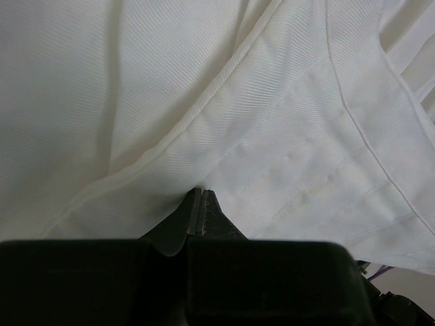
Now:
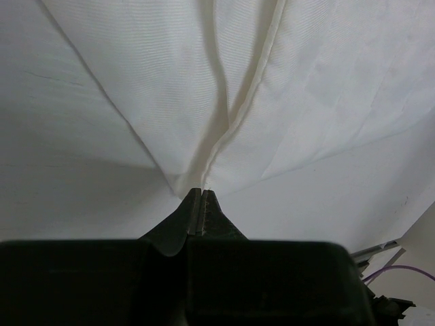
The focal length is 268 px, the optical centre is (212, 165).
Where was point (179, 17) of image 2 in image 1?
out of view
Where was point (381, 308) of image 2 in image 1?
[389, 306]
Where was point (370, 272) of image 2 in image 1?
[374, 267]
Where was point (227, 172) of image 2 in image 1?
[220, 169]
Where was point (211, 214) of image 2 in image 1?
on the gripper
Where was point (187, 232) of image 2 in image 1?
on the gripper
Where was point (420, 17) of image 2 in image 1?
out of view
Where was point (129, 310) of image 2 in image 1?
on the gripper
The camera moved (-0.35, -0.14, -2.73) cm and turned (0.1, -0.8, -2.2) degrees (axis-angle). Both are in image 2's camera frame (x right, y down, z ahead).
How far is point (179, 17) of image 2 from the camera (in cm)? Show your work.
Match in image 1: out of view, so can't triangulate
Estimated depth ≈ 11.4 cm
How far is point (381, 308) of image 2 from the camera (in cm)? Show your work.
Match in image 1: (389, 306)
Lens distortion: small
Corrected for the turn = (389, 306) rotated by (-0.1, 0.8, 2.2) degrees = (389, 315)
Parallax in x = 389 - 381 = 8 px, too small to triangulate
Estimated depth ≈ 50.8 cm
